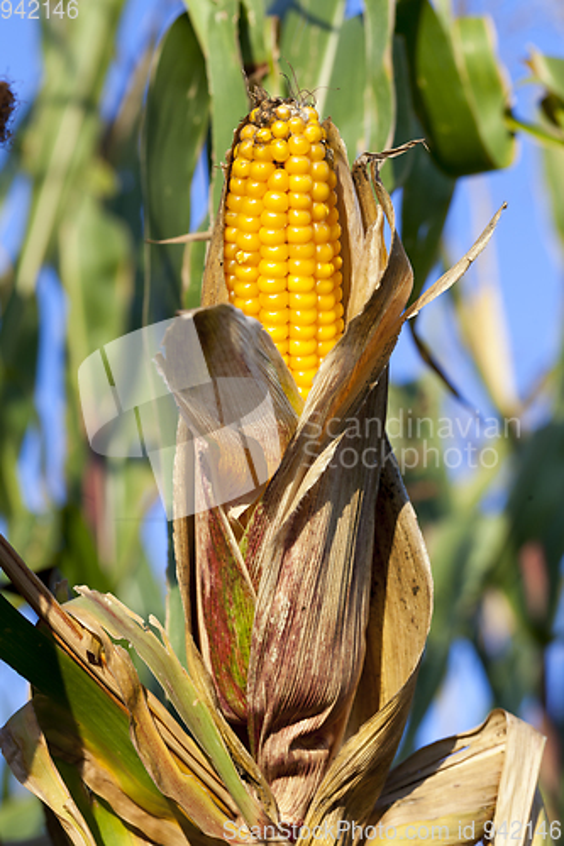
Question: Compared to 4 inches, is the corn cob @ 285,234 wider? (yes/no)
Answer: No

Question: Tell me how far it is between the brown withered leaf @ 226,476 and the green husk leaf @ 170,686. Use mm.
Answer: 80 millimetres

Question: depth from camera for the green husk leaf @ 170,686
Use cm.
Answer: 41.7 centimetres

